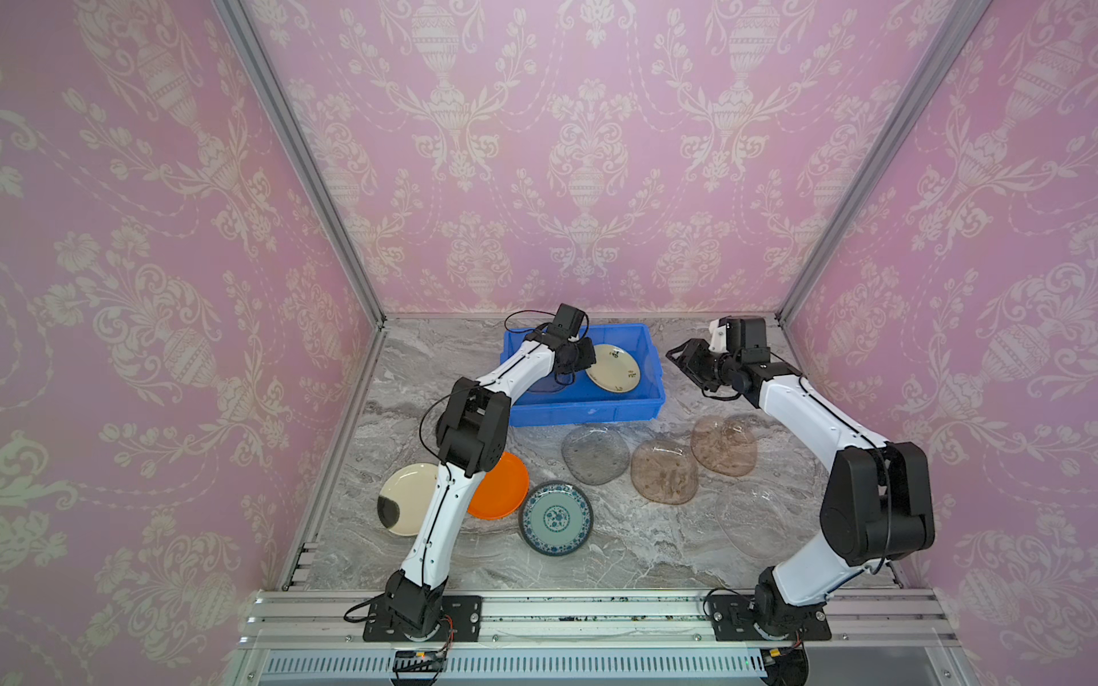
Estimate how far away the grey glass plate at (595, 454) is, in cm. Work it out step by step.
Physical span ~ 15.0 cm
Edge pixels: (572, 476), (618, 431)
Span in pixels = sqrt((618 - 572)**2 + (476 - 431)**2) = 64 px
Focal length ~ 420 px
Distance = focal length * physical span / span in pixels = 420 * 15.0 / 64 = 98.4 cm
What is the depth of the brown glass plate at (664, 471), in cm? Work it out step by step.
Physical span ~ 15.3 cm
Edge pixels: (664, 437), (664, 505)
Span in pixels = 505 - 437 = 68 px
Distance = focal length * physical span / span in pixels = 420 * 15.3 / 68 = 94.5 cm
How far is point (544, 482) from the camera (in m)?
0.919
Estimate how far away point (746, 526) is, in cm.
86.0
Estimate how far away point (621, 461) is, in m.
0.940
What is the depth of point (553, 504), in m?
0.886
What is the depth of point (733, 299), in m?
1.230
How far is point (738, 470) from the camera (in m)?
0.933
